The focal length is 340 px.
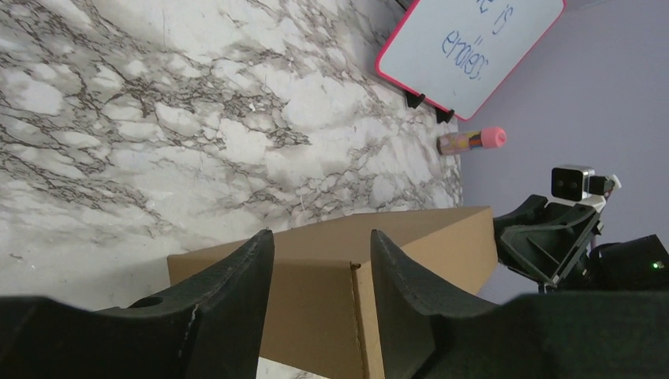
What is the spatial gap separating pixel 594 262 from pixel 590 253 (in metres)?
0.013

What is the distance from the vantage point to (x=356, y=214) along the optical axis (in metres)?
0.458

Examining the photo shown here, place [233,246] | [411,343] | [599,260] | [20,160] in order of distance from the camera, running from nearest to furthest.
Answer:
[411,343], [20,160], [233,246], [599,260]

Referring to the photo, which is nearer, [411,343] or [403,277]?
[411,343]

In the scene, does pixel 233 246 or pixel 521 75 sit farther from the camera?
pixel 521 75

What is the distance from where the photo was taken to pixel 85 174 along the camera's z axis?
0.762 feet

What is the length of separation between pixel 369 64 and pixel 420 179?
23.8cm

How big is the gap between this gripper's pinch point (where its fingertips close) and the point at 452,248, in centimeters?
14.7

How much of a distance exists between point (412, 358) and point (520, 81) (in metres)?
0.902

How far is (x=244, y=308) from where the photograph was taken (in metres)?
0.098

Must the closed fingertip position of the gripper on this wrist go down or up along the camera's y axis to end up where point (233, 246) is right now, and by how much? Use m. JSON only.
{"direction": "down", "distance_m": 0.026}

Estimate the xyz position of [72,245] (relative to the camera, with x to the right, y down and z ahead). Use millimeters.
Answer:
(-175, 35, 223)

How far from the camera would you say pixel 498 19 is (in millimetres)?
601

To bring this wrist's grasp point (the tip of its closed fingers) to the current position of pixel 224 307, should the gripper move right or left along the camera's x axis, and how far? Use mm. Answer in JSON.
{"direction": "left", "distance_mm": 19}

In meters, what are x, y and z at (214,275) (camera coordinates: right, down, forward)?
(-0.034, 0.022, 0.094)

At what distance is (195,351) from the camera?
0.064 m

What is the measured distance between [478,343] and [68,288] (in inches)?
10.37

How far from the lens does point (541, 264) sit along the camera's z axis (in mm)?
384

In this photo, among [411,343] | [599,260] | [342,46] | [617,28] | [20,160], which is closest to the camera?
[411,343]

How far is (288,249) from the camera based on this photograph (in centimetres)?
22.3

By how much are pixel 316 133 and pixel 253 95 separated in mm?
99

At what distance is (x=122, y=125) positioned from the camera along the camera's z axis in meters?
0.254

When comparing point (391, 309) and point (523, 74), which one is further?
point (523, 74)

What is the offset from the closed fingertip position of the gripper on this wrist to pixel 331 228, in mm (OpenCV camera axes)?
(2, 14, 173)

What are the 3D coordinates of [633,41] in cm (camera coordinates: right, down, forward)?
(59.7, -30.7, 68.4)

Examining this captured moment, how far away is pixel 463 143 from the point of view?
27.78 inches

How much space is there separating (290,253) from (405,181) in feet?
1.433
